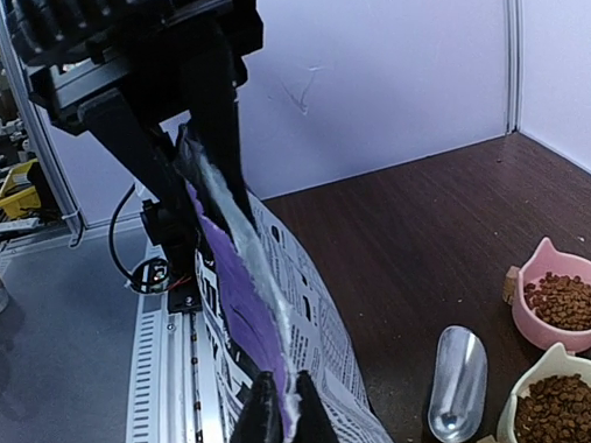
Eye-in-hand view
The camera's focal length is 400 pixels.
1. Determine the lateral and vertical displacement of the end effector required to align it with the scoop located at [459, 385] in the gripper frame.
Right: 170 millimetres, then down: 218 millimetres
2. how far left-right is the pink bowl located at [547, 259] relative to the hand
Right: 324 millimetres
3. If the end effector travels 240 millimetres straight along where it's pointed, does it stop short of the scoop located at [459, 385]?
No
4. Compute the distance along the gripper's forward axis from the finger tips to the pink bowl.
Around 260 millimetres
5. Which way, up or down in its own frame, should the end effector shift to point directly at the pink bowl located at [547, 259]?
Down
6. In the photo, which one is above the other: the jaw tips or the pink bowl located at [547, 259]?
The pink bowl located at [547, 259]
